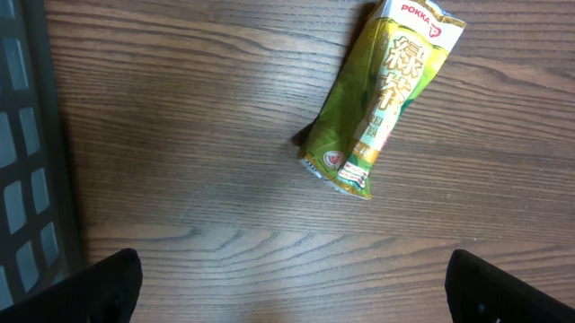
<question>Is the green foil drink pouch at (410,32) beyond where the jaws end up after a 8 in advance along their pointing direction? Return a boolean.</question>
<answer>false</answer>
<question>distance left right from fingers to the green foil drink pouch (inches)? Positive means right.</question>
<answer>2.9</answer>
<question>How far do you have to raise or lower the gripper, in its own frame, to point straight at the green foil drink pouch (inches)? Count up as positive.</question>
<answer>2.6</answer>
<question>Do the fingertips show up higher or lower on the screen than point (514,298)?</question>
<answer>higher</answer>
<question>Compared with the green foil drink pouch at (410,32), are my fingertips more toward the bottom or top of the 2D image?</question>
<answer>bottom</answer>
